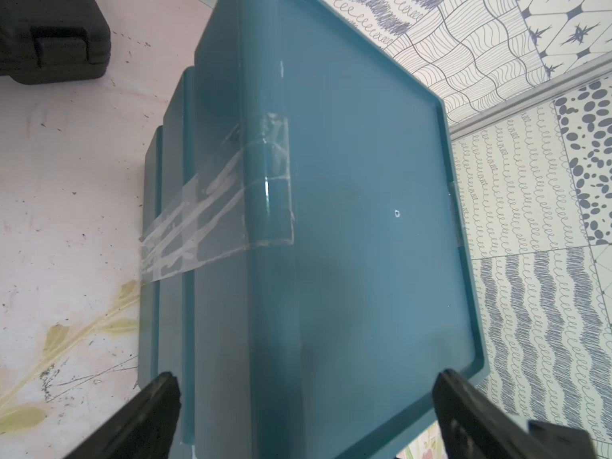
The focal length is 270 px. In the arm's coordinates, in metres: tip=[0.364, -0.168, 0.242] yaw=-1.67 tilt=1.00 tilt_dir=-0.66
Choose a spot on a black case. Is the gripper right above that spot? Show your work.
Black case: at (12, 37)
Spot straight below the gripper: (308, 386)
Gap right in the picture ~ -0.139 m
Gap up in the picture ~ 0.198 m
Picture right, in the arm's axes = (cos(yaw), sin(yaw)) = (cos(-1.67), sin(-1.67)) = (-0.099, -0.995)
Picture up, in the arm's axes = (-sin(yaw), cos(yaw)) = (0.995, -0.099)
Move = gap right * picture right + gap up * picture up = -0.139 * (-0.099, -0.995) + 0.198 * (0.995, -0.099) = (0.211, 0.119) m
Goal = tip + move = (0.364, -0.168) + (0.211, 0.119) = (0.575, -0.049) m
Length of the move = sqrt(0.211**2 + 0.119**2) = 0.242 m
Lined up (within 0.02 m)? 0.242 >= 0.02, so no
